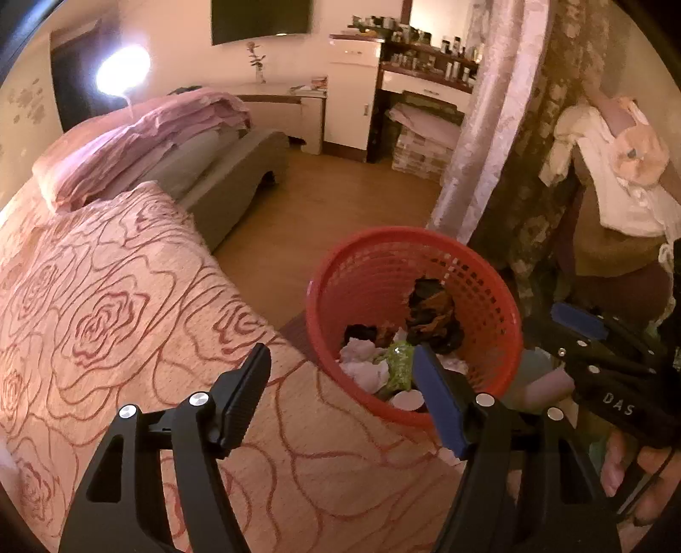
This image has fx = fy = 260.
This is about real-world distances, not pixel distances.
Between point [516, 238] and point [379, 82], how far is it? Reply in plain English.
Taking depth into account, point [379, 82] and point [516, 238] are 102.9 centimetres apart.
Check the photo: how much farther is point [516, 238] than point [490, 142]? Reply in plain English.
The depth offset of point [516, 238] relative to point [490, 142] is 26.2 centimetres.
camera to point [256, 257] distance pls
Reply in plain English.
Along the camera's viewing axis, point [256, 257] is 98.3 centimetres out.
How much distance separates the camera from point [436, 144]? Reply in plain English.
Relative to the camera, point [436, 144] sits at a depth of 125.3 centimetres.
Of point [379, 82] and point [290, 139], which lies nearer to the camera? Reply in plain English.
Looking at point [379, 82] and point [290, 139], what sits nearer the lens is point [379, 82].
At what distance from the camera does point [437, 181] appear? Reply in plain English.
Along the camera's viewing axis, point [437, 181] is 140.8 centimetres out.
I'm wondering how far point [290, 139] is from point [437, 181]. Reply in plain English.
Measured point to point, point [437, 181] and point [290, 139] are 99.1 centimetres apart.
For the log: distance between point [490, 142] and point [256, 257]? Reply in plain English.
As the crow flies, point [490, 142] to point [256, 257] is 89.0 centimetres.
